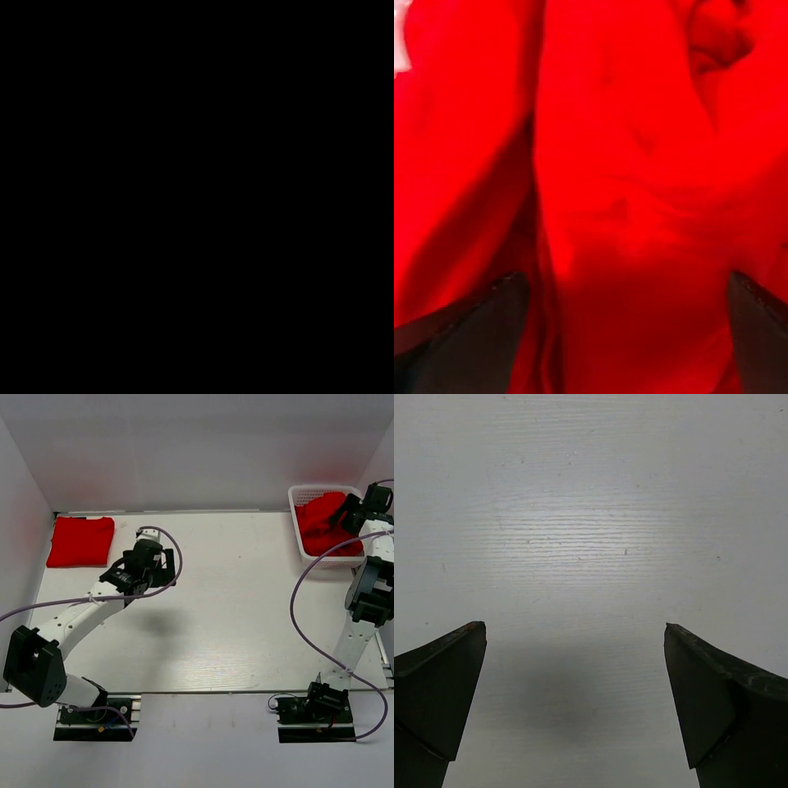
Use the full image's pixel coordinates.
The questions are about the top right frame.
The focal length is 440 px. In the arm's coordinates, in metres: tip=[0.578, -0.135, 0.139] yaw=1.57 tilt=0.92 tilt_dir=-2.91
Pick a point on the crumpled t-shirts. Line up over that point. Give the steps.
Crumpled t-shirts: pixel (634, 205)
Spot straight below the gripper: (626, 282)
Gap right in the picture ≈ 0.007 m
Gap up in the picture ≈ 0.025 m
Picture right, in the arm's axes = (cos(yaw), sin(yaw)) = (cos(1.57), sin(1.57)) = (0.001, 1.000)
Picture up, in the arm's axes = (-sin(yaw), cos(yaw)) = (-1.000, 0.001)
Move = gap right · picture right + gap up · picture up = 0.007 · (0.001, 1.000) + 0.025 · (-1.000, 0.001) = (-0.025, 0.007) m
Goal = tip + move = (0.578, -0.135) + (-0.025, 0.007) = (0.553, -0.128) m
Distance to move = √((-0.025)² + 0.007²) = 0.026 m
Lined up to begin with (within 0.02 m)? 0.026 ≥ 0.02, so no
